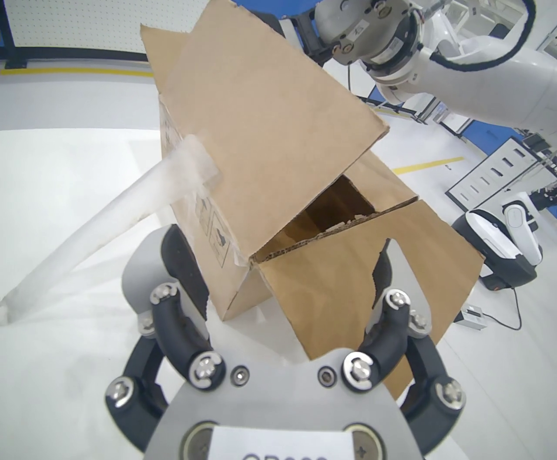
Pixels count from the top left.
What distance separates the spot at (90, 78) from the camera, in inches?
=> Its depth is about 57.6 in.
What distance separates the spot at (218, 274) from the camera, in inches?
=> Its depth is about 8.8 in.
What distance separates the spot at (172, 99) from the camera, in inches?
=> Its depth is about 8.1 in.
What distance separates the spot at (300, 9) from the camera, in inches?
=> Its depth is about 73.9 in.
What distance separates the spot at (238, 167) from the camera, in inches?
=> Its depth is about 6.3 in.
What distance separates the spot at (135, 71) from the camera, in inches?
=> Its depth is about 67.8 in.
